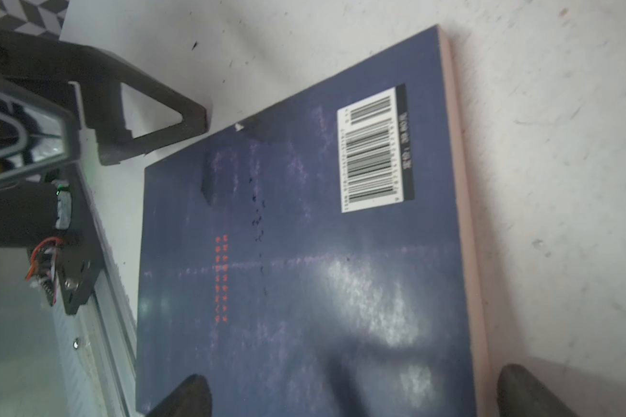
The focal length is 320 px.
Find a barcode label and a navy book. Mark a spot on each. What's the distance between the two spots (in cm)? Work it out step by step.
Barcode label: pixel (369, 126), depth ~ 11.7 cm
Navy book: pixel (308, 296), depth ~ 12.5 cm
Difference across the image ~ 6.4 cm
Depth difference = 12.5 - 11.7 = 0.8 cm
Distance = sqrt(difference across the image**2 + depth difference**2) = sqrt(6.4**2 + 0.8**2) = 6.4 cm
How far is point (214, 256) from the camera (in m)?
0.164
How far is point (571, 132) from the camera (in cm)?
9.3
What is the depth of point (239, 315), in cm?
14.8
